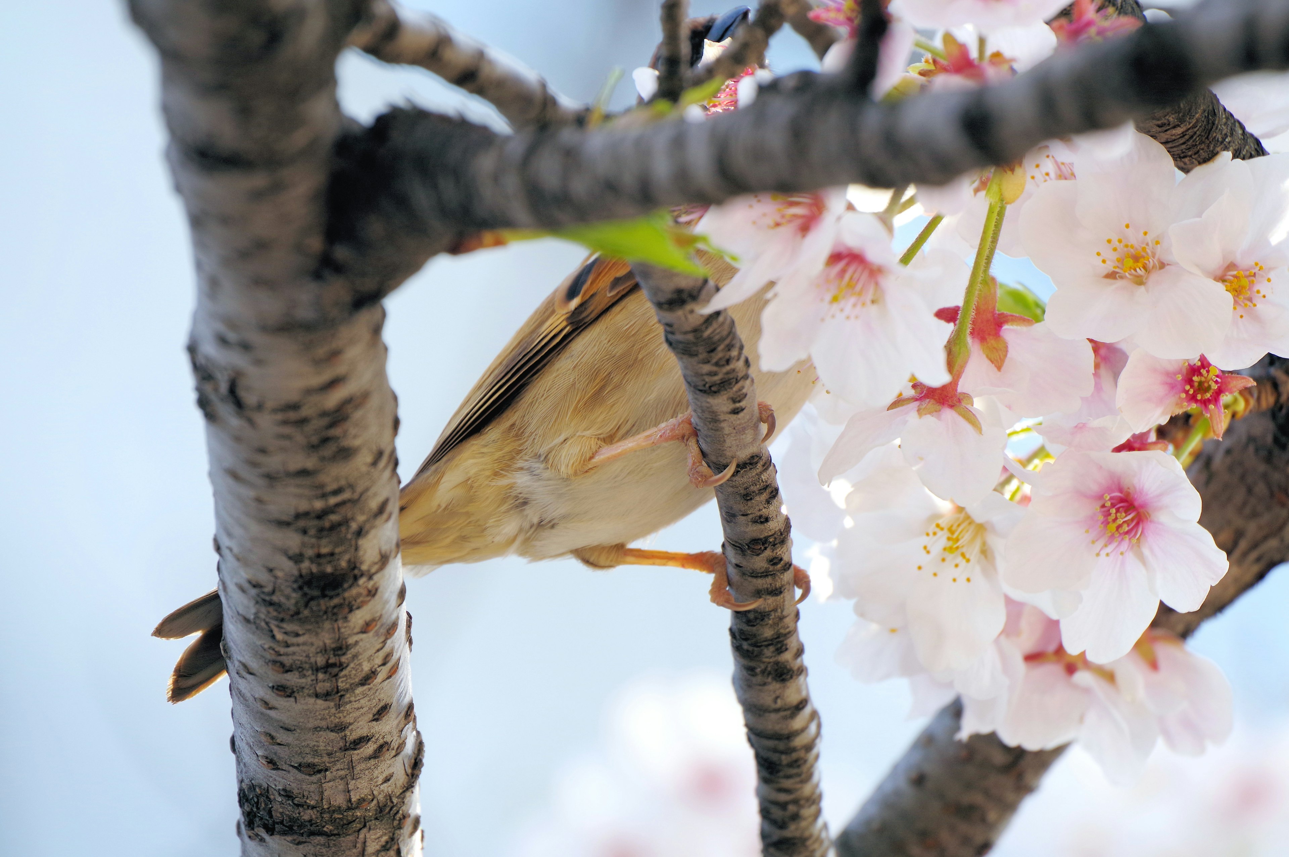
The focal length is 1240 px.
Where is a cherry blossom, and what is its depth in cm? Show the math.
Position in the image: (1122, 255)
Edge pixels: (1075, 162), (1186, 356)
Size in the image = √((1186 - 1075)² + (356 - 162)²) = 224 px
Real size ≈ 3.8 cm
Distance from the camera = focal length · real size / size in the image = 1240 · 3.8 / 224 = 21.0 cm
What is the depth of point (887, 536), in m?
0.252
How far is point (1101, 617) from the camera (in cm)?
22.7
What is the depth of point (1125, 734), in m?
0.274
